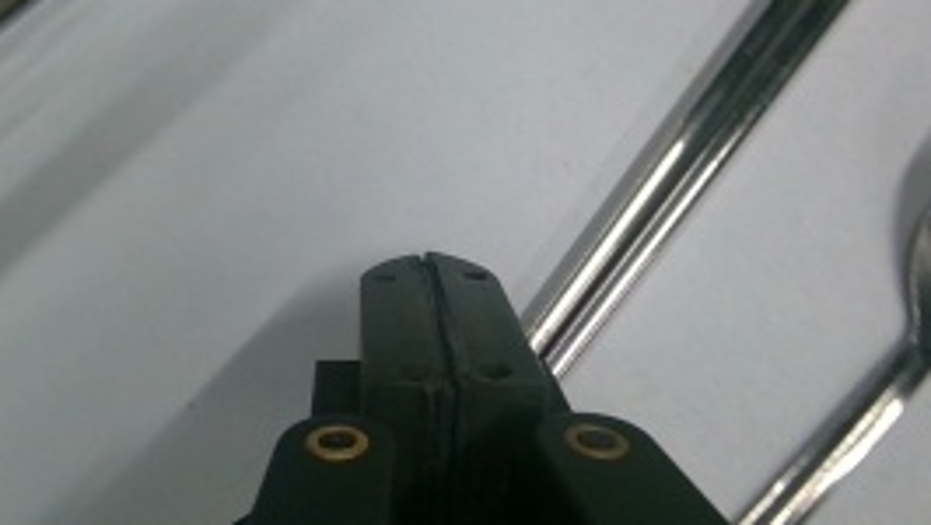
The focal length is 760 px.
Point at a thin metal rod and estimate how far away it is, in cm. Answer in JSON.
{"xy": [645, 208], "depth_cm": 12.6}
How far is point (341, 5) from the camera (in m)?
0.132
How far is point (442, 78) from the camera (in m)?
0.129
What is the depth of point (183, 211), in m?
0.117
